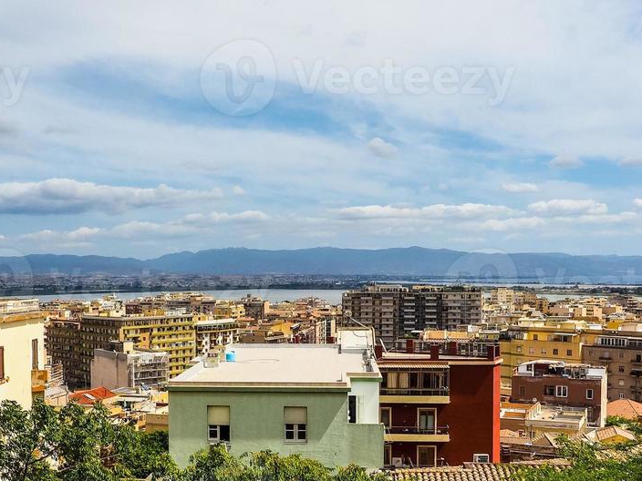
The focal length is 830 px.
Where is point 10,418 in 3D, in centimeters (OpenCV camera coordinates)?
(-681, 391, 1739)

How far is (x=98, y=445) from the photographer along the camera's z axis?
18303mm

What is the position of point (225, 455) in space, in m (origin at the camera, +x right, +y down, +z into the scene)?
(-1.96, 4.45, 16.77)

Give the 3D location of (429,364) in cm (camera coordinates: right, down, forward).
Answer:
(518, 609, 4075)

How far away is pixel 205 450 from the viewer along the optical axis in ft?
56.0

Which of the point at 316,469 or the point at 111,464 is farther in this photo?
the point at 111,464

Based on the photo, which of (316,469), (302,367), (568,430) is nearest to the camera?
(316,469)

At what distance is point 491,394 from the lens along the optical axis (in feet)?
137

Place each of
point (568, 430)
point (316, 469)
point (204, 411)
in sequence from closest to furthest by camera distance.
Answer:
point (316, 469) → point (204, 411) → point (568, 430)

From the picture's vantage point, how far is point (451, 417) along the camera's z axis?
1624 inches

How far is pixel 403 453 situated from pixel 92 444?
25.2 meters

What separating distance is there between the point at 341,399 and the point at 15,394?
14.1m

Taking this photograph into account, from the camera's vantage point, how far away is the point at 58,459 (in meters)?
18.0

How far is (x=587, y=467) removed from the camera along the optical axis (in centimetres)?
1936

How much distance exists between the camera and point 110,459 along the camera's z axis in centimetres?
1910

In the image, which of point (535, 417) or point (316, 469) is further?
point (535, 417)

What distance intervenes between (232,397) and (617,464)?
11.3 m

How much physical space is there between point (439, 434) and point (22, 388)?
19.9 metres

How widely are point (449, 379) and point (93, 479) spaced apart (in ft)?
85.9

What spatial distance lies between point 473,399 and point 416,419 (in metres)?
3.15

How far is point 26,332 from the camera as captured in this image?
108 feet

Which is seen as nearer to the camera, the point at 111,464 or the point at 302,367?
the point at 111,464

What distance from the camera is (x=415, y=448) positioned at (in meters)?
40.3
